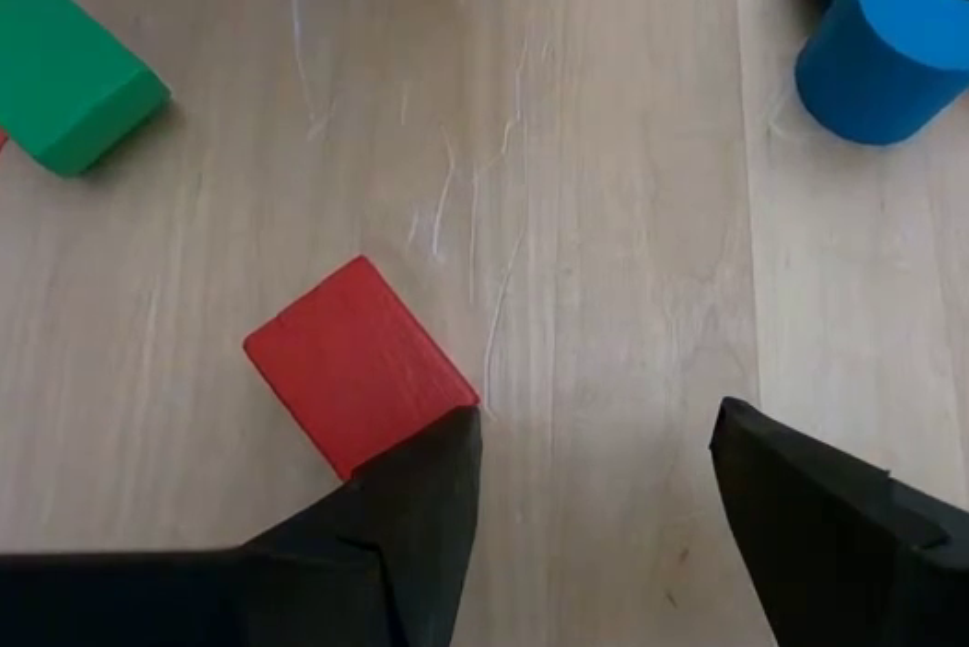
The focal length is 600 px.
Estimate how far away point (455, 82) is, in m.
0.154
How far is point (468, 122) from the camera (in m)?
0.151
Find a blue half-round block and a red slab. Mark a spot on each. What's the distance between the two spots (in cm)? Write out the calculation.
Blue half-round block: pixel (903, 47), depth: about 12.7 cm
Red slab: pixel (363, 378), depth: about 11.4 cm
Offset in the image plane: about 13.1 cm
Depth offset = 12.7 - 11.4 = 1.3 cm
Total distance = sqrt(offset in the image plane^2 + depth offset^2) = sqrt(13.1^2 + 1.3^2) = 13.2 cm
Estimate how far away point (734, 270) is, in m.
0.144
